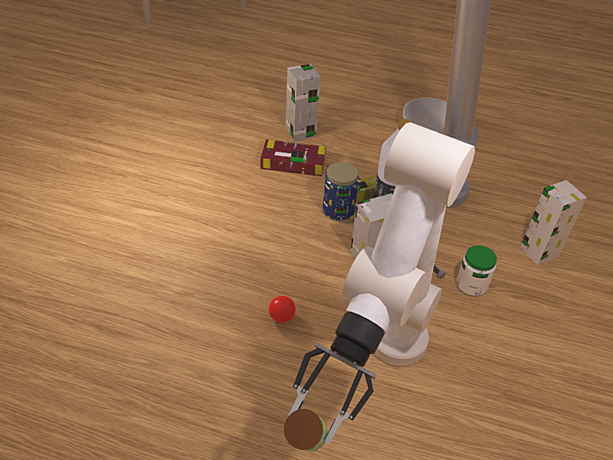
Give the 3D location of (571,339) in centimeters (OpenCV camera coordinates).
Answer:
(59.7, 24.6, 149.0)

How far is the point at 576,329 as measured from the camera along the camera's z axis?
4.957ft

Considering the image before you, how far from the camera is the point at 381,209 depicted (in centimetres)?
152.1

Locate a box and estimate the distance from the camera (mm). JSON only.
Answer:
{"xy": [302, 102], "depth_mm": 1868}

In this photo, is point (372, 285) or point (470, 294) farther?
point (470, 294)

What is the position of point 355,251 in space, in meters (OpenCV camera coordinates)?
(0.121, 0.053, 1.617)

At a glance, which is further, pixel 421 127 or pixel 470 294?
pixel 470 294

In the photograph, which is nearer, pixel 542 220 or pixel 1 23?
pixel 542 220

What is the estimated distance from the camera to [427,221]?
1.03 metres

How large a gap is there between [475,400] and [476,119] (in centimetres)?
102.3

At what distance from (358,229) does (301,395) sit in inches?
23.26

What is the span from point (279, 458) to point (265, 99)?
120.6cm

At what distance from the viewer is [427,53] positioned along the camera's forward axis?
2362 millimetres

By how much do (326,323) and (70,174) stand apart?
841 millimetres

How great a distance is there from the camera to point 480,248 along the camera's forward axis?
1.53m

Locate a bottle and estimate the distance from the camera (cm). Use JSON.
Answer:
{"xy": [305, 430], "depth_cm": 97.2}

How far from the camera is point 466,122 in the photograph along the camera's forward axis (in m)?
1.62

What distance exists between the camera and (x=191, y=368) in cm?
138.7

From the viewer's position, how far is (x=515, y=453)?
128.7cm
